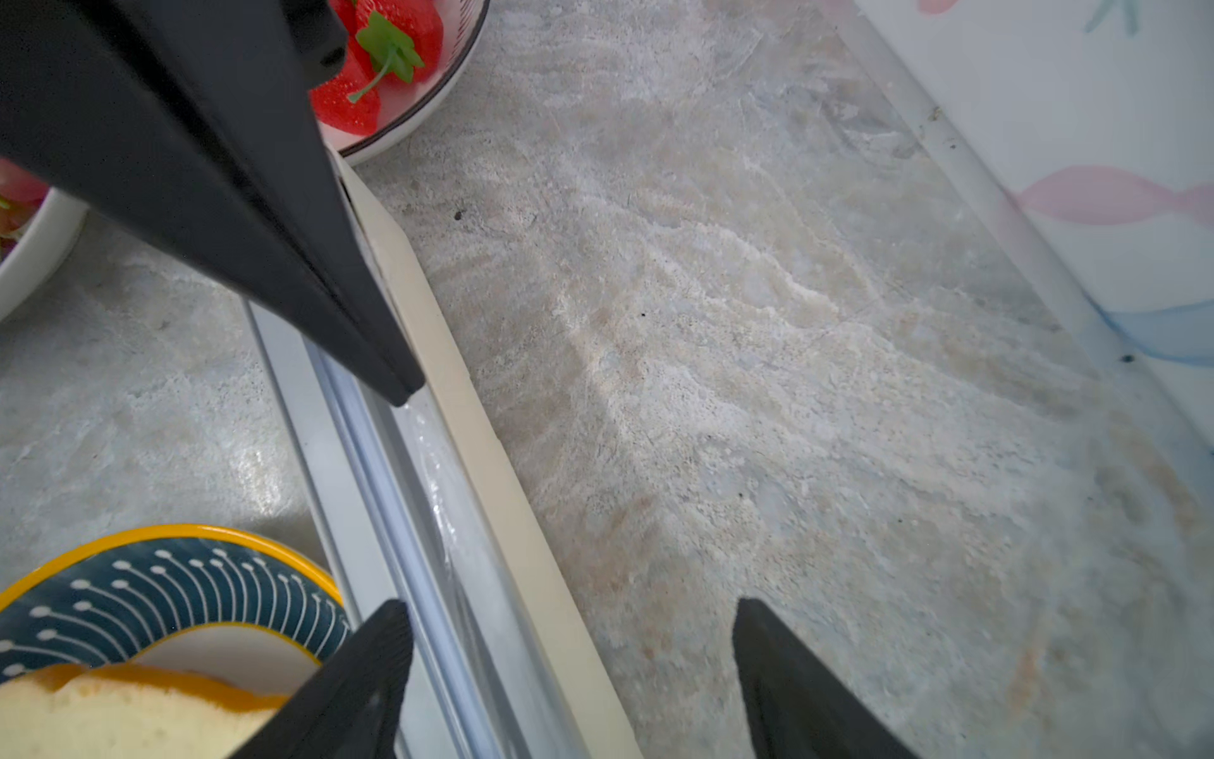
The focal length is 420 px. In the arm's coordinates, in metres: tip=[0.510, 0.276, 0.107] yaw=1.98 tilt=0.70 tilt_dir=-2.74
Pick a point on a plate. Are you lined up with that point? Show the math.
Plate: pixel (204, 599)
Going straight down, the gripper lands at: (582, 558)
Gap right in the picture ~ -0.154 m
Gap up in the picture ~ -0.015 m
Picture right, in the arm's axes = (cos(yaw), sin(yaw)) = (cos(1.98), sin(1.98)) = (-0.398, 0.917)
Picture up, in the arm's axes = (-sin(yaw), cos(yaw)) = (-0.917, -0.398)
Move = gap right * picture right + gap up * picture up = -0.154 * (-0.398, 0.917) + (-0.015) * (-0.917, -0.398) = (0.075, -0.135) m
Goal = tip + move = (0.510, 0.276) + (0.075, -0.135) = (0.585, 0.141) m
Distance to move = sqrt(0.075**2 + (-0.135)**2) = 0.154 m
Lined up (within 0.02 m)? 0.154 >= 0.02, so no
